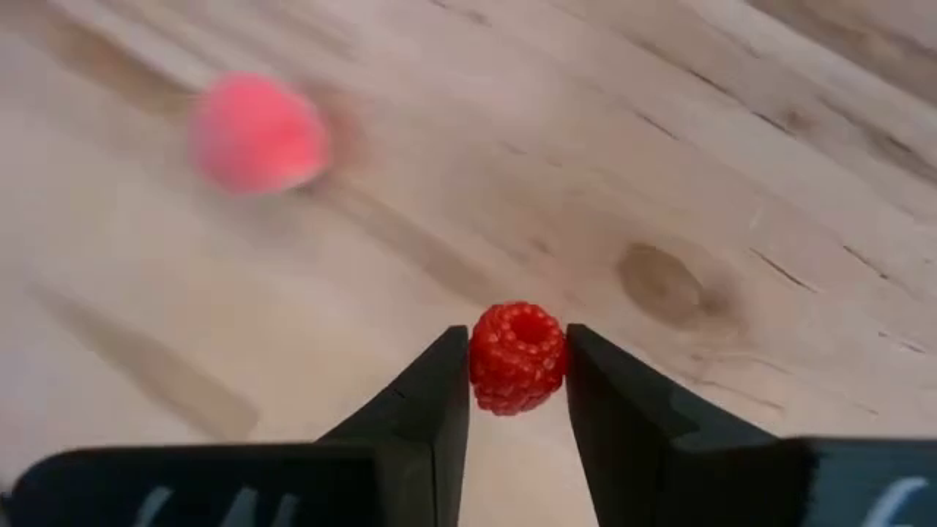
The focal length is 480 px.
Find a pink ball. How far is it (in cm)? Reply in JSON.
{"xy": [258, 132], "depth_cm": 11.7}
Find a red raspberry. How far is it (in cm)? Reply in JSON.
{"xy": [516, 356], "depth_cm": 9.6}
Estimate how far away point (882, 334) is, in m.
0.119
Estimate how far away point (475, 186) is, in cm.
13.2
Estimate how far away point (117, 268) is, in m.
0.171
